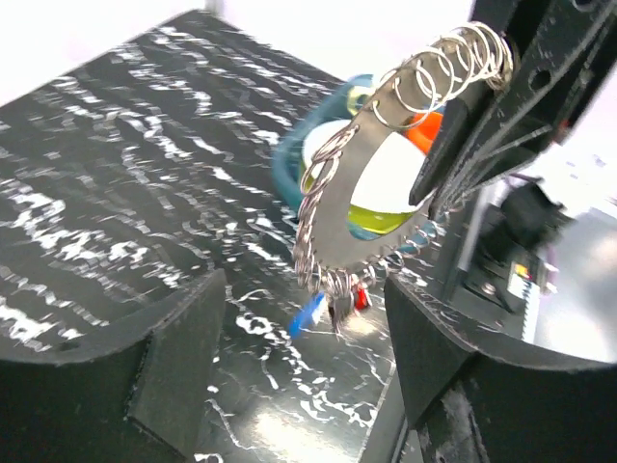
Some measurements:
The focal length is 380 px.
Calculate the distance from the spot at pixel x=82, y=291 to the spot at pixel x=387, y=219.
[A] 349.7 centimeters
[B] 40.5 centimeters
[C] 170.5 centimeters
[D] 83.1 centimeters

[B]

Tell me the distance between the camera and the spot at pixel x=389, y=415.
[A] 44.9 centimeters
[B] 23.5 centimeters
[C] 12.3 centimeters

[A]

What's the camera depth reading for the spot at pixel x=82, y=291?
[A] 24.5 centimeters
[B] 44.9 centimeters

[B]

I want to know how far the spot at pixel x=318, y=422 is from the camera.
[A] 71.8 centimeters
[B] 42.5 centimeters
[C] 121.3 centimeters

[B]

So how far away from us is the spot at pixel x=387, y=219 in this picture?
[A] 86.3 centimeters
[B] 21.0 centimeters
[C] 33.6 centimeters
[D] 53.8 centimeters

[D]

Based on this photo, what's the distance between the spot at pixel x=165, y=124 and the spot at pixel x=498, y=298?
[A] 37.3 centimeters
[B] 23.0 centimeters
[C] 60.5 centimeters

[C]

